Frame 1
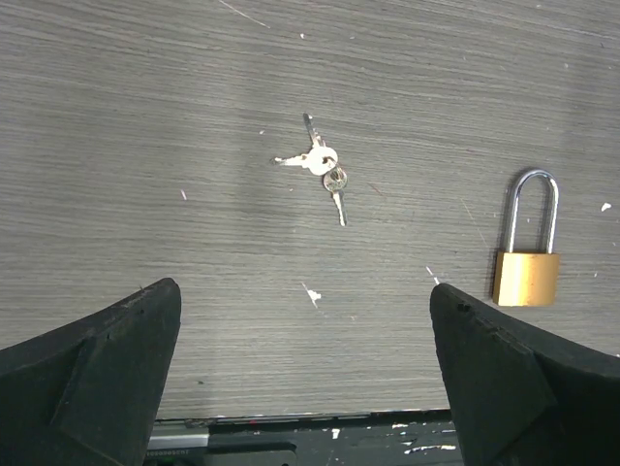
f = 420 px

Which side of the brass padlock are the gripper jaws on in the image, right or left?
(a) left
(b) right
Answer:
(a) left
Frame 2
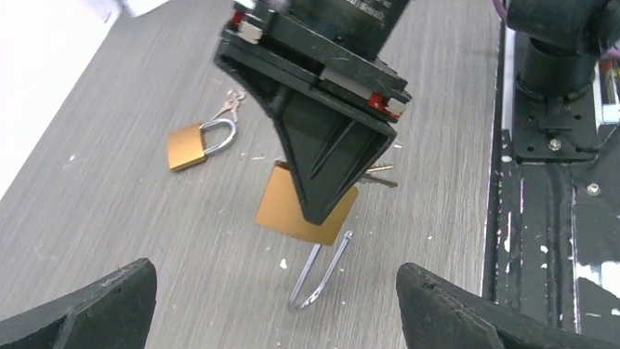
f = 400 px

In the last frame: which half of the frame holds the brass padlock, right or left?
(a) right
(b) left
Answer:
(b) left
